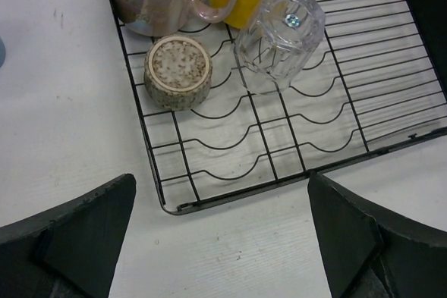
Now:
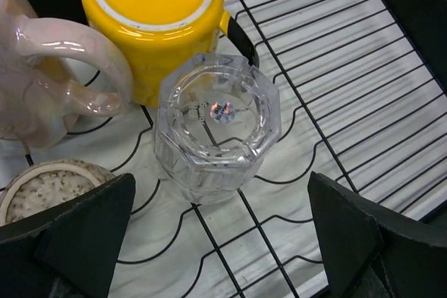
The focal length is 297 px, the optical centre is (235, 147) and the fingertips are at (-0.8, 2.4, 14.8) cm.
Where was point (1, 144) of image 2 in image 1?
[141, 23]
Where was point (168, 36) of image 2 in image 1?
out of view
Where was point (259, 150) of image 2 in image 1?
[308, 46]
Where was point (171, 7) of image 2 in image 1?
out of view
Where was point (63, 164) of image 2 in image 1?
[186, 38]
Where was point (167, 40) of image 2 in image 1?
out of view
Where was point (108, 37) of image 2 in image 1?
out of view
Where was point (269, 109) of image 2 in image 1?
[317, 26]
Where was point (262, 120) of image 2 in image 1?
[313, 32]
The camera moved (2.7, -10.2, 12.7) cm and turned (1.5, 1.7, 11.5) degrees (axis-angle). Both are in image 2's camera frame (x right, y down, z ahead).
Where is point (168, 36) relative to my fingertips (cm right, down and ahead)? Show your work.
In image 1: out of view, so can't triangulate
Depth: about 16.0 cm
Right of the camera = (x - centre x) * depth / focal length = (168 - 235) * 16.0 / 297 = -3.6 cm
Down from the camera = (y - centre y) * depth / focal length = (36 - 147) * 16.0 / 297 = -6.0 cm
Offset = (right, down, depth) - fingertips = (-3.6, -6.0, 16.0) - (-0.8, 2.4, 14.8) = (-2.8, -8.4, 1.2) cm
Would closing now pinch that exact spot? no
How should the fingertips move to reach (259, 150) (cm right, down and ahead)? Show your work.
In image 1: (308, 46)
Lens distortion: small
With the camera's turn undone = (308, 46) rotated by (-1.5, -1.7, -11.5) degrees = (278, 44)
Parallax in y = 44 - 150 = -106 px
Pixels from centre = 44 - 147 = -103 px
Depth = (focal length * move down - pixels from centre * move ahead) / parallax = (297 * (-10.2) - (-103) * 12.7) / (-106) = (-3029.4 - (-1308.1)) / (-106) = -1721.3 / (-106) = 16.2 cm
Right of the camera = (x - centre x) * depth / focal length = (259 - 235) * 16.2 / 297 = 1.3 cm
Down from the camera = (y - centre y) * depth / focal length = (150 - 147) * 16.2 / 297 = 0.2 cm
Offset = (right, down, depth) - fingertips = (1.3, 0.2, 16.2) - (-0.8, 2.4, 14.8) = (2.1, -2.2, 1.4) cm
Would closing now pinch that exact spot? no
